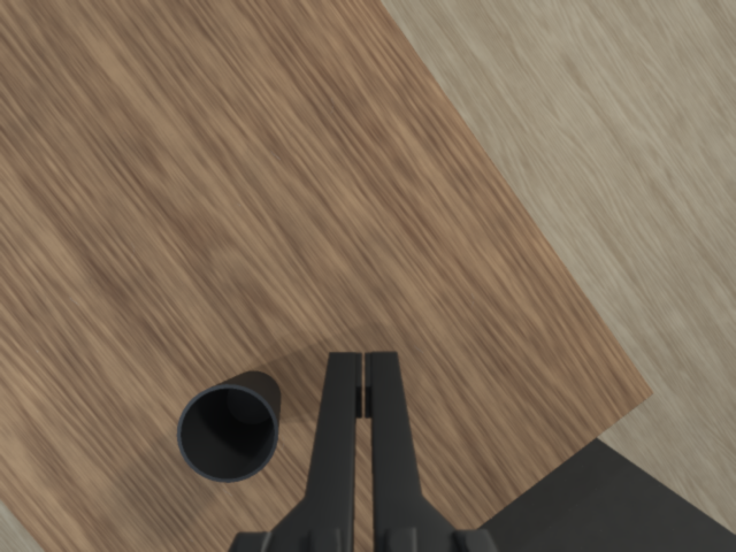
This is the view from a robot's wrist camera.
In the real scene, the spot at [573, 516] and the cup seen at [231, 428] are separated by 59.8 centimetres, point to point.
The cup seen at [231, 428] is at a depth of 34.2 centimetres.
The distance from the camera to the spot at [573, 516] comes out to 60.6 centimetres.
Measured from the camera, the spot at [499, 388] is 37.3 centimetres away.
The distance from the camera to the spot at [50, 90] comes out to 34.1 centimetres.
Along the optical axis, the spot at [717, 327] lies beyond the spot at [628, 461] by 75.2 centimetres.
